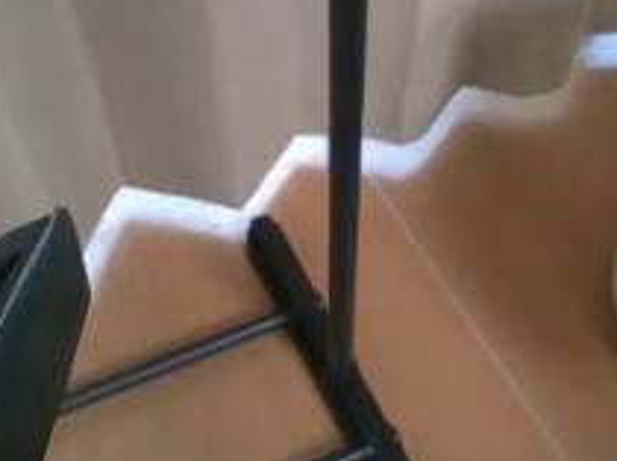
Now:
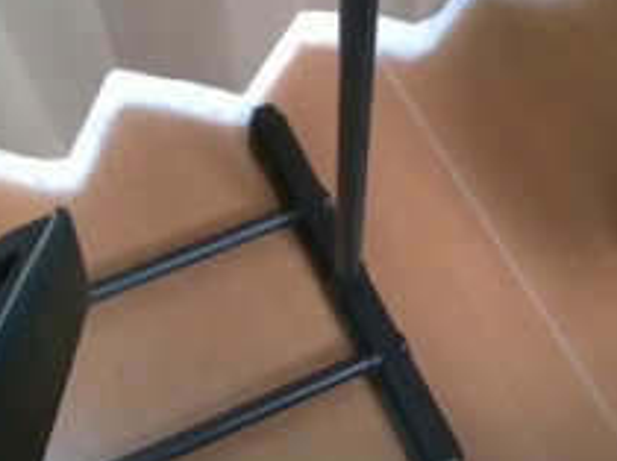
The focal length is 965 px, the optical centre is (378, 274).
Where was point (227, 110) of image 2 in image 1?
[226, 223]
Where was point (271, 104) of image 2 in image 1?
[268, 215]
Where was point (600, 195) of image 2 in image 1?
[577, 295]
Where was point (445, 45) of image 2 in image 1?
[430, 166]
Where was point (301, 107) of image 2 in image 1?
[295, 219]
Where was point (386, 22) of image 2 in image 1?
[372, 137]
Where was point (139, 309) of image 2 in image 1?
[141, 407]
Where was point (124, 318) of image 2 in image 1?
[127, 415]
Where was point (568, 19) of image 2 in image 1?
[542, 137]
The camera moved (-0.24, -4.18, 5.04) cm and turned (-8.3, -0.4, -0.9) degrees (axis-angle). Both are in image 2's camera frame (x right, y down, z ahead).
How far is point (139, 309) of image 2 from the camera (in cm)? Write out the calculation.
In image 1: (141, 407)
Lens distortion: small
Without the rotation = (141, 407) rotated by (8.3, 0.4, 0.9) degrees = (149, 263)
Shift in y = 263 − 309 = -46 px
Pixels from centre = 263 − 274 = -11 px
Depth = (focal length × move down − pixels from centre × move ahead) ÷ shift = (965 × (-4.18) − (-11) × 5.04) ÷ (-46) = (-4033.7 − (-55.44)) ÷ (-46) = -3978.26 ÷ (-46) = 86.5 cm
